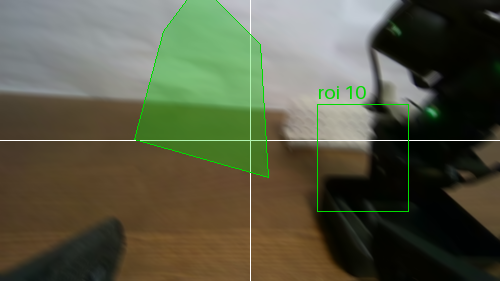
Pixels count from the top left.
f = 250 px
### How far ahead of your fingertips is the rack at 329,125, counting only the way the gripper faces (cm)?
Around 38.2 centimeters.

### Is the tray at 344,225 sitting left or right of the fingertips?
Right.

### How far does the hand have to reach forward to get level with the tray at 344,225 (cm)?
Around 14.7 centimeters.

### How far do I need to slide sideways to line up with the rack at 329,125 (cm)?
Right: 15.1 centimeters.

